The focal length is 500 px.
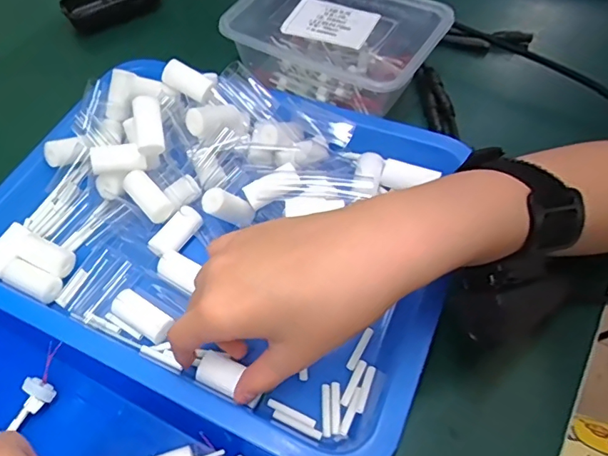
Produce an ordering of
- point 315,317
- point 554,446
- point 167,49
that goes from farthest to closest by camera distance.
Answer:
point 167,49
point 554,446
point 315,317

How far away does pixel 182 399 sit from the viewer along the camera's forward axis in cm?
27.3

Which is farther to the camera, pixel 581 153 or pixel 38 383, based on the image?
pixel 581 153

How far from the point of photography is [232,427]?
10.52 inches

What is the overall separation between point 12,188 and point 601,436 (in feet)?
1.805

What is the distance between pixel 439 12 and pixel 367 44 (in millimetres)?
61

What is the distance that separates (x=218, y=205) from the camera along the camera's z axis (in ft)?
1.129

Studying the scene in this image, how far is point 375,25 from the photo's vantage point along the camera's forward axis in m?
0.434

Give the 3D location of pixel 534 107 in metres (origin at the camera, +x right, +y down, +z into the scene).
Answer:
(0.193, -0.104, 0.472)

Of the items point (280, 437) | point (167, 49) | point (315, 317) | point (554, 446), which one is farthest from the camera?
point (167, 49)

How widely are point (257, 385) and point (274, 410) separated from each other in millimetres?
44

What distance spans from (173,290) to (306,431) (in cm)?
12.4

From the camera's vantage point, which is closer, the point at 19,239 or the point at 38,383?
the point at 38,383

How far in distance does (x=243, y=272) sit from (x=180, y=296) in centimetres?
11.4

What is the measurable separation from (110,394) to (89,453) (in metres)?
0.037

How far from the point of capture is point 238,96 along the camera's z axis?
39.8 centimetres

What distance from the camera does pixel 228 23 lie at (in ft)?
1.395

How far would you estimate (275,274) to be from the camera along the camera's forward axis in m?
0.224

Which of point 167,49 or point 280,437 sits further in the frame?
point 167,49

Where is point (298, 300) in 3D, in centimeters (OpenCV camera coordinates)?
(-0.4, 3.2, 21.8)

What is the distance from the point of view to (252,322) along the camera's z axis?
226mm

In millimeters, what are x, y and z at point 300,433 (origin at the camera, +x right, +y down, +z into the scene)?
(-4, 121, 293)

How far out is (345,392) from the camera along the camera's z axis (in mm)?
310
